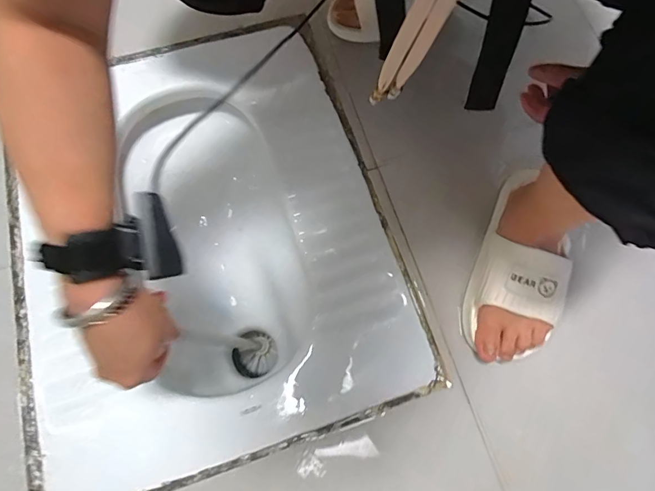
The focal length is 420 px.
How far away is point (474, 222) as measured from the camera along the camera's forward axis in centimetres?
54.8

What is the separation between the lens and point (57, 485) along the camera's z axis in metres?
0.459

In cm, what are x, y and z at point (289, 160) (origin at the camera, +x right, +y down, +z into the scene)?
(-5.1, -11.8, 57.2)

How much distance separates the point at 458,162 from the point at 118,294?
0.440m

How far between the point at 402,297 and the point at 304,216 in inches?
6.30

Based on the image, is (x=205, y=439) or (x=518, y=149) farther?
(x=518, y=149)

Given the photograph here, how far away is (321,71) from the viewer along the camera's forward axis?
1.964 feet

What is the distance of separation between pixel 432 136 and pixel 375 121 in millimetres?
80

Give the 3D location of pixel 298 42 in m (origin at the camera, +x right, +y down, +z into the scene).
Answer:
(-0.041, -0.301, 0.600)

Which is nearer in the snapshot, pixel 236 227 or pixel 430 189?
pixel 430 189

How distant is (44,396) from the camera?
473 mm

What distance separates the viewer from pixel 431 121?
570mm

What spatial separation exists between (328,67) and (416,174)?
204 millimetres

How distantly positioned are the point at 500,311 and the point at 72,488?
486mm

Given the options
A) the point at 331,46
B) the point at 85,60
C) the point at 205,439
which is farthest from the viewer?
the point at 331,46

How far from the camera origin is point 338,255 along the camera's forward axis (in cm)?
53.8

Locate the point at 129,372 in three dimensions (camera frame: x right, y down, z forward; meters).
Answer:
(-0.157, 0.099, 0.350)

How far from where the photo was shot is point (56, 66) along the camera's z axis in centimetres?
25.7

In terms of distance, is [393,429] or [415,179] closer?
[393,429]

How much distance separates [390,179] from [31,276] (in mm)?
456

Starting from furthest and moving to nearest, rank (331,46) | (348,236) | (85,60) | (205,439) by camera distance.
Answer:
(331,46) > (348,236) > (205,439) > (85,60)

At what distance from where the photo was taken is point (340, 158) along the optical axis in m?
0.569

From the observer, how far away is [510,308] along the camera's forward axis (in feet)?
1.551
